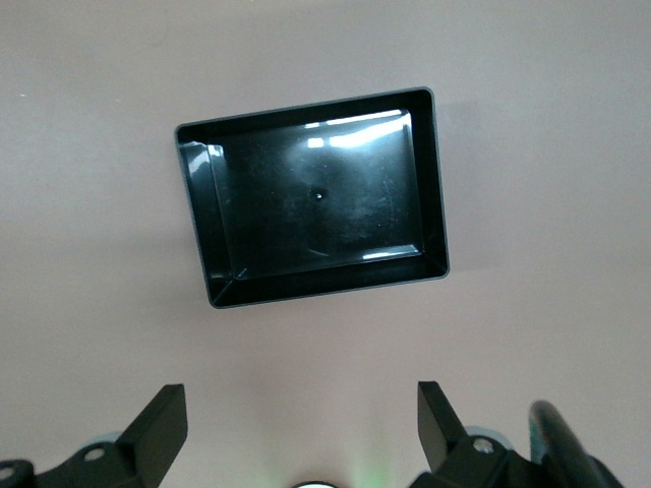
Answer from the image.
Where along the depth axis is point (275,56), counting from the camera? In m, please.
0.556 meters.
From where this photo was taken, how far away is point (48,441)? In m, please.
0.691 meters.
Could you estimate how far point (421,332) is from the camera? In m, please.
0.634 meters.
